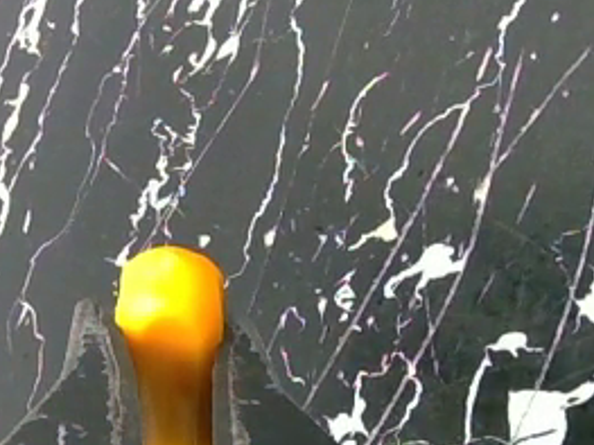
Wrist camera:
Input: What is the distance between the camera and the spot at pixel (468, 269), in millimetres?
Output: 217
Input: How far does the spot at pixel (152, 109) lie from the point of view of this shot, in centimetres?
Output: 32
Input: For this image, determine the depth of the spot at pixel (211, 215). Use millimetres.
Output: 280
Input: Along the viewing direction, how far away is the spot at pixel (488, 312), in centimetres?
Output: 21
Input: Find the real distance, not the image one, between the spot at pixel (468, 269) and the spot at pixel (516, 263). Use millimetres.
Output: 12
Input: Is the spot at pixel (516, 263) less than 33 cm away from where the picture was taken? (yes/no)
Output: yes
